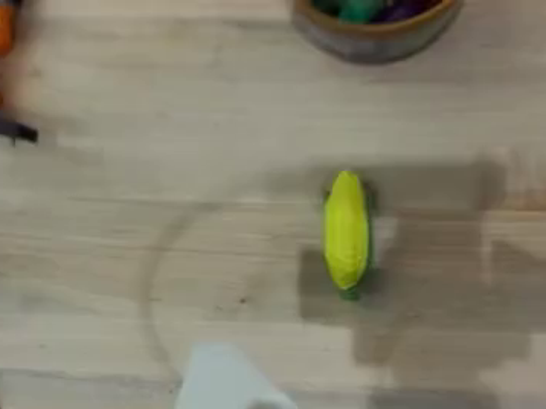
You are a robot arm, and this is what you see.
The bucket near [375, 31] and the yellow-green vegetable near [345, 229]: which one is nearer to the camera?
the bucket
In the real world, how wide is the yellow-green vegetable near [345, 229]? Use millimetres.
35 millimeters
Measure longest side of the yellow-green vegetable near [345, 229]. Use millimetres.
91 millimeters
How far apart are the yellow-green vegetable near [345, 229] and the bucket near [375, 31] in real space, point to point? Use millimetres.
131 millimeters
